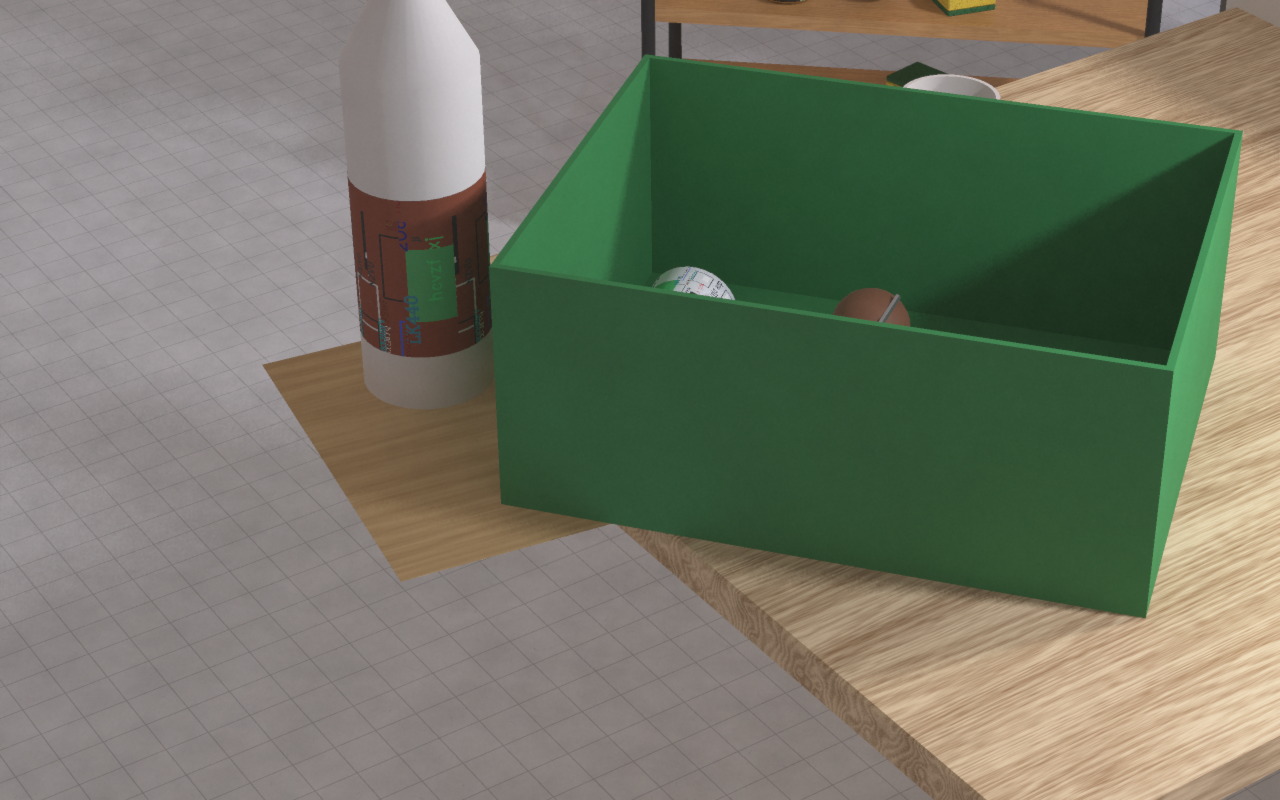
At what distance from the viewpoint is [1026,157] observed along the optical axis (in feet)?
5.757

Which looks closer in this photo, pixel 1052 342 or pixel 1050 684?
pixel 1050 684

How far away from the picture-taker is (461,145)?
5.458 feet

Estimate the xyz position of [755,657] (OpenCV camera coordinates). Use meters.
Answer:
(0.108, 0.242, 2.510)

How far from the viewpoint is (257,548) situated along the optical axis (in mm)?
2667

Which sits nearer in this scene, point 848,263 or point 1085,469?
point 1085,469

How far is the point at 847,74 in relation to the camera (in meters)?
3.169

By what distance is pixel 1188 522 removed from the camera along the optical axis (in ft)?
5.366

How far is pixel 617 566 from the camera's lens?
2.634 metres

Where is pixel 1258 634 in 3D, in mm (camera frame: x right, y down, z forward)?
(357, 135, 1542)

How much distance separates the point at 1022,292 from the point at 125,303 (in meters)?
1.525

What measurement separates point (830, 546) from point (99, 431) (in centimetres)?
143.0

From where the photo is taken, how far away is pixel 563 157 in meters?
3.364

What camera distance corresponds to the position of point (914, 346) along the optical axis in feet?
4.943

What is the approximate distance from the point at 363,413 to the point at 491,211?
1516mm

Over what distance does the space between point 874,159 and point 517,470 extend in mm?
343

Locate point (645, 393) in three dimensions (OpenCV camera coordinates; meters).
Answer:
(0.003, -0.004, 1.582)

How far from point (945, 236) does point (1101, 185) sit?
0.377 feet

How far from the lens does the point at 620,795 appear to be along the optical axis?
7.708 feet

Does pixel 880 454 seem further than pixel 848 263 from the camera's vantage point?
No

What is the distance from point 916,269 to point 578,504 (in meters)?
0.329
